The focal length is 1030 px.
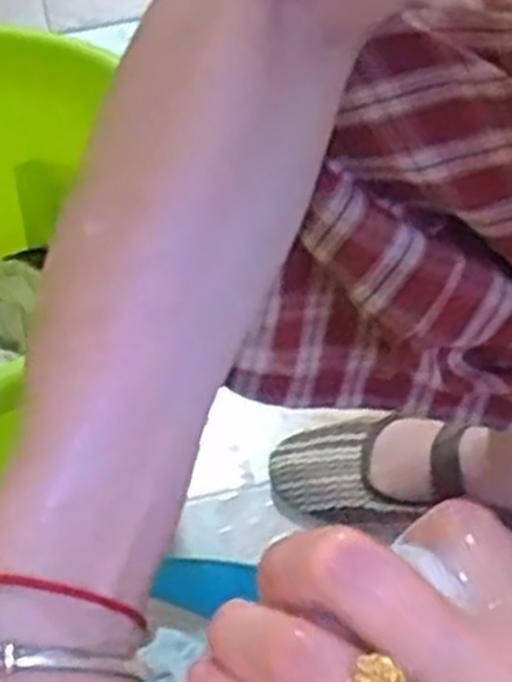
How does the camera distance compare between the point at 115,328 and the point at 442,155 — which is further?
the point at 442,155

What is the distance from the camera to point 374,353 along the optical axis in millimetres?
601

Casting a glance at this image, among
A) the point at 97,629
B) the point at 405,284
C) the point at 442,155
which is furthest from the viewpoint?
the point at 405,284

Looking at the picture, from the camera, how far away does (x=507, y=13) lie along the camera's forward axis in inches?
15.50

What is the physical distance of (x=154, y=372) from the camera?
289mm

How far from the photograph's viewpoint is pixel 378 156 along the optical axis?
1.372 ft

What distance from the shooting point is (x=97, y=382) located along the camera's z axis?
280 millimetres

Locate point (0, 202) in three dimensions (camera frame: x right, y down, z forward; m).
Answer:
(-0.180, -0.098, 0.715)

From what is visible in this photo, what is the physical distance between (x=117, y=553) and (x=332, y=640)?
0.241 ft

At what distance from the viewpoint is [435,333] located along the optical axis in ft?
1.534

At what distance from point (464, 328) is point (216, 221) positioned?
20.3cm

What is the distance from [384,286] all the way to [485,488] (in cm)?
28.0

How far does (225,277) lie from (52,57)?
16.50 inches

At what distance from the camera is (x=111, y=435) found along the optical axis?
0.922 ft

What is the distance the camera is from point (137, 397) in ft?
0.938

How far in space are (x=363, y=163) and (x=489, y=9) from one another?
77 mm

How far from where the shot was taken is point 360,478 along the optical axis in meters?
0.730

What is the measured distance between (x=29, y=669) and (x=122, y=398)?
73 millimetres

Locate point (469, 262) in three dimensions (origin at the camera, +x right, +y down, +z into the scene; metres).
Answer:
(0.093, -0.035, 0.456)

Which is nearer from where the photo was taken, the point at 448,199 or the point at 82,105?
the point at 448,199

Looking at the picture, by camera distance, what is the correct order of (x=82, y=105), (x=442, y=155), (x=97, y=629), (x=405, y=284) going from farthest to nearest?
(x=82, y=105)
(x=405, y=284)
(x=442, y=155)
(x=97, y=629)

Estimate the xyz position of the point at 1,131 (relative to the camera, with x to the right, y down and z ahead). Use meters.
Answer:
(-0.171, -0.141, 0.680)

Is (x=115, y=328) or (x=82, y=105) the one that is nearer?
(x=115, y=328)
